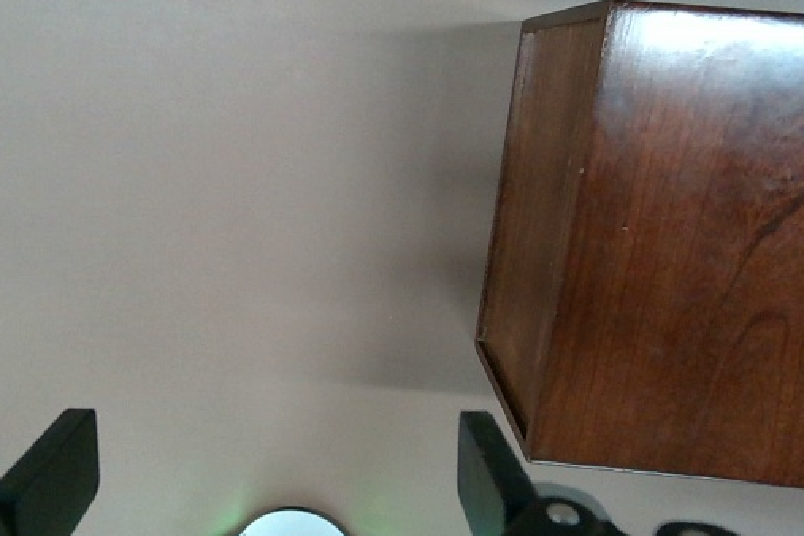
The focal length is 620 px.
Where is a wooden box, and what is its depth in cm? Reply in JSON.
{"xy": [647, 335], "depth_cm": 44.6}
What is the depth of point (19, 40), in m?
0.631
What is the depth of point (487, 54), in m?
0.609
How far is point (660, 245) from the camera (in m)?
0.431
